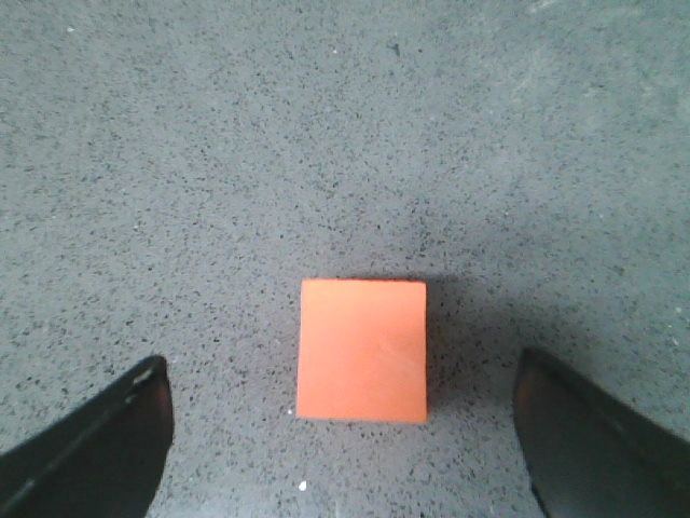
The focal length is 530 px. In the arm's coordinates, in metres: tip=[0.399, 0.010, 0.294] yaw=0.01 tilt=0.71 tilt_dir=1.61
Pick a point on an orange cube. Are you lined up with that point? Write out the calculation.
Orange cube: pixel (362, 337)
Spot straight below the gripper: (364, 418)
Error right in the picture: about 0.000 m
Error up in the picture: about 0.035 m
Picture right, in the arm's axes = (cos(yaw), sin(yaw)) = (cos(0.01), sin(0.01)) = (1.000, 0.010)
Picture up, in the arm's axes = (-sin(yaw), cos(yaw)) = (-0.010, 1.000)
Move = error right * picture right + error up * picture up = 0.000 * (1.000, 0.010) + 0.035 * (-0.010, 1.000) = (0.000, 0.035) m
Target = tip + move = (0.399, 0.010) + (0.000, 0.035) = (0.399, 0.045) m
Distance to move = sqrt(0.000^2 + 0.035^2) = 0.035 m
Lined up (within 0.02 m)? 0.035 >= 0.02, so no
